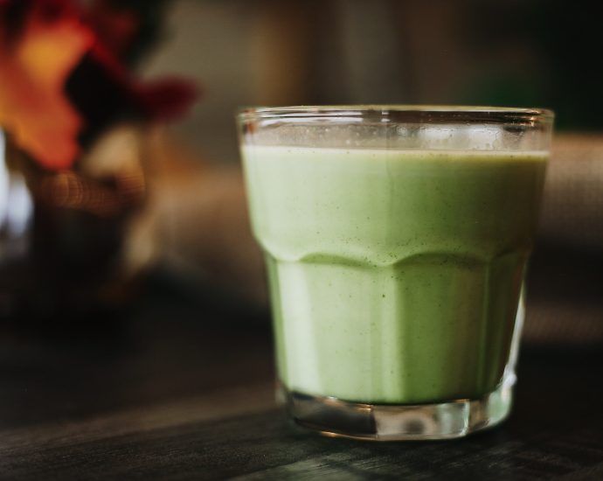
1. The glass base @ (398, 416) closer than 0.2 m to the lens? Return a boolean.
false
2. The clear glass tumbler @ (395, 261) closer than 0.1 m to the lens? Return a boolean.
false
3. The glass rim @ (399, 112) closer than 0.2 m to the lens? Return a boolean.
false
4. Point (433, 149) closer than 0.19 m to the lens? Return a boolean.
false
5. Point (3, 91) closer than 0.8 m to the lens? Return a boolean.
true
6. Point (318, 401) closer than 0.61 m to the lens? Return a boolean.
true
